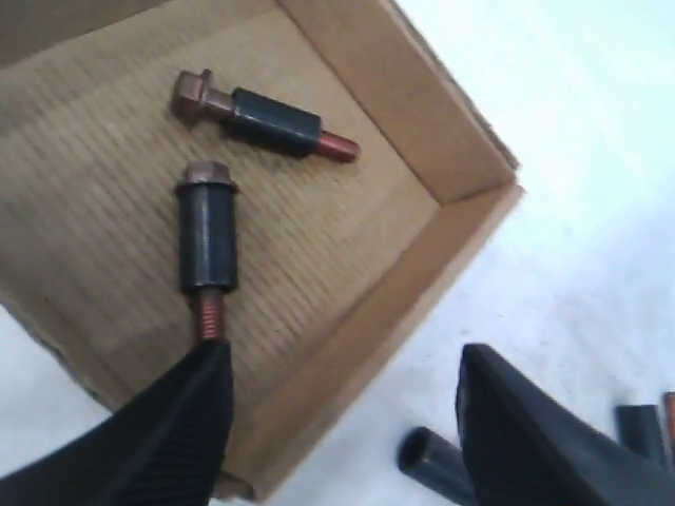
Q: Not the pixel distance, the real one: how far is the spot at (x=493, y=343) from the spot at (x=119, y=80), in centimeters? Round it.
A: About 18 centimeters apart.
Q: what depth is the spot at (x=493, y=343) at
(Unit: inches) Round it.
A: 9 inches.
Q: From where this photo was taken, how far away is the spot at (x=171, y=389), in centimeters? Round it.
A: Maybe 9 centimeters.
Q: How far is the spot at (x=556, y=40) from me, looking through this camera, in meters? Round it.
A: It's 0.33 meters away.
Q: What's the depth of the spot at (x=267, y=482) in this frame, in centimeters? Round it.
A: Roughly 13 centimeters.
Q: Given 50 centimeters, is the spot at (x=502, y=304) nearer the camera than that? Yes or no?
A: Yes.
